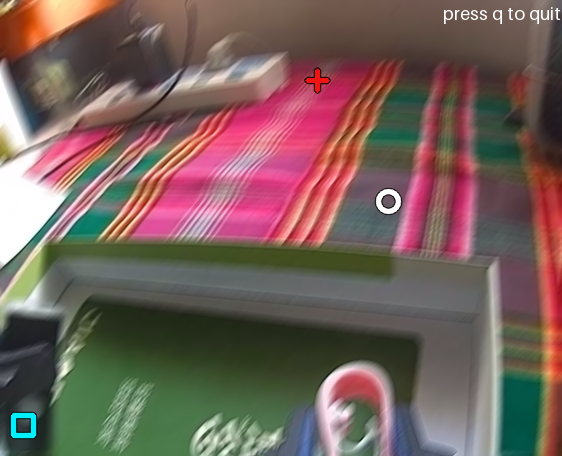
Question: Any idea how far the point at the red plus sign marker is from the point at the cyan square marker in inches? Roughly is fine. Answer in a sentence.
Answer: The distance is about 15 inches.

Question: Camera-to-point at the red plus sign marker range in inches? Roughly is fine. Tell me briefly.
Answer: Roughly 16 inches.

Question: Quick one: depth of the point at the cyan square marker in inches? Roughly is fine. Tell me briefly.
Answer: 5 inches.

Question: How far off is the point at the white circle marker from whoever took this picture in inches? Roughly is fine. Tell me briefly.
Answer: 9 inches.

